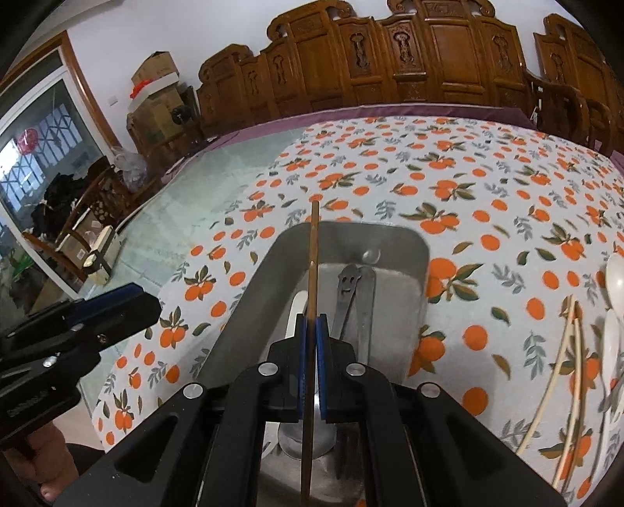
- Which one is farther, camera-wise: point (425,259) or point (359,94)? Tell me briefly.
- The farther one is point (359,94).
- How far does point (225,246) lie from the point of view of this shot? I need it in centimeters. A rough figure will do. Tell me briefly.
- Roughly 32 centimetres.
- Could you estimate how far point (292,413) is from the camera? I need it in centimeters. A rough figure will do. Tell me briefly.
- I'd estimate 6 centimetres.
- point (394,375) or point (204,107) nearer to camera
Tell me briefly.
- Point (394,375), I think.
- What's the distance from my viewpoint to point (312,94)? I need it in centimeters. A rough figure will do. Tell me briefly.
- It's 108 centimetres away.
- Distance between point (425,259) and point (312,94) please
I need it in centimeters. A rough figure will do. Tell me briefly.
- About 130 centimetres, straight-line.
- Please give distance of point (394,375) from point (292,413). I need it in centimeters. A rough figure will do. Tell me briefly.
- approx 11 centimetres
